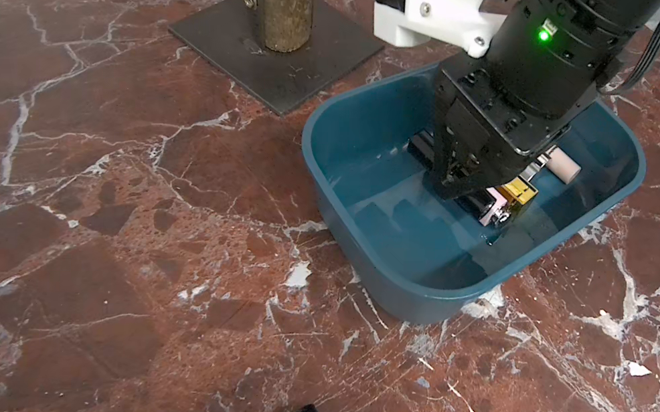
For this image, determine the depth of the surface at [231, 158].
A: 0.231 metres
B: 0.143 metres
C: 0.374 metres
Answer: C
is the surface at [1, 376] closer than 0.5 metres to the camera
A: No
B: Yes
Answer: B
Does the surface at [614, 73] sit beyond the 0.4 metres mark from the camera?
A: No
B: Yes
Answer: A
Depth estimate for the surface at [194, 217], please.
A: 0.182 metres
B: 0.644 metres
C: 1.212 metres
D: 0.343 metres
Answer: D
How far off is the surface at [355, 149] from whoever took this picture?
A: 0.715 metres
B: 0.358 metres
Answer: B
